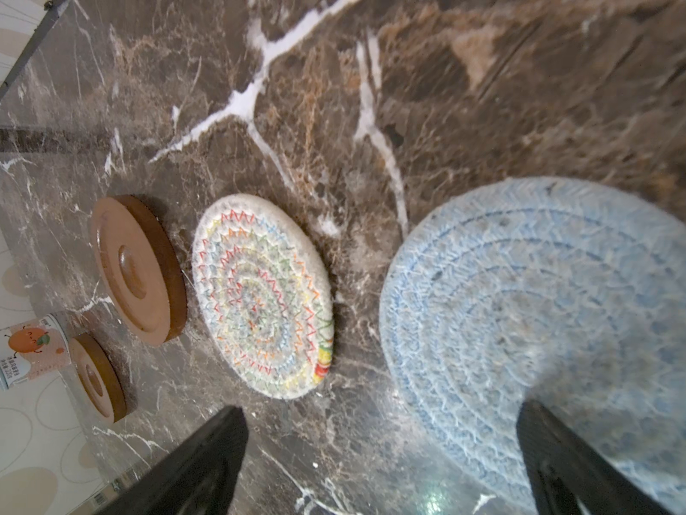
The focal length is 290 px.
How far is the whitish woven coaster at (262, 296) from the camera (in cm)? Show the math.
Physical span ≈ 10.1 cm
Opposite edges: (224, 197), (305, 394)
Span in pixels = √((305 − 224)² + (394 − 197)²) = 213 px
Distance from the camera = focal length × physical span ÷ span in pixels = 290 × 10.1 ÷ 213 = 13.8 cm
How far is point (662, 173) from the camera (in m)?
0.071
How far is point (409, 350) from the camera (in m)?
0.112
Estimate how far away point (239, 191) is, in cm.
14.9
